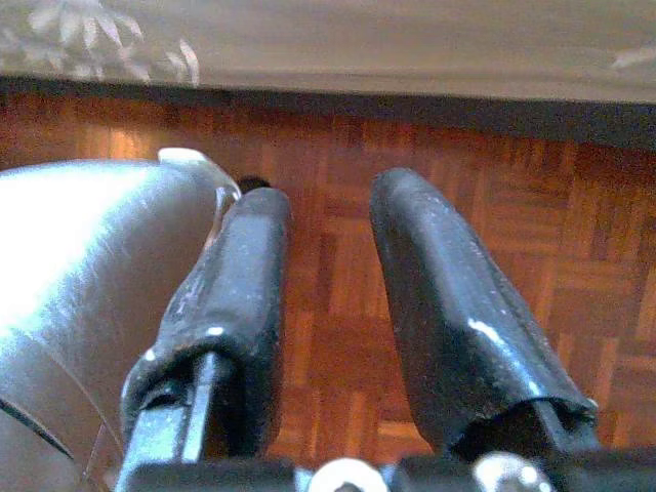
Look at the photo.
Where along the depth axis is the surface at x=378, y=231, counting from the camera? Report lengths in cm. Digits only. 8.9
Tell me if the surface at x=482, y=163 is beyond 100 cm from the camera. Nope.
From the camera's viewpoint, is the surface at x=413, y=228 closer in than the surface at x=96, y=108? Yep.
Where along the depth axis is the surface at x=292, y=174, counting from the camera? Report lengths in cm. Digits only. 66.6
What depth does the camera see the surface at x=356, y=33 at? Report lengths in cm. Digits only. 32.7
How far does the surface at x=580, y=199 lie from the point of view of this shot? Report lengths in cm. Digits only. 69.6
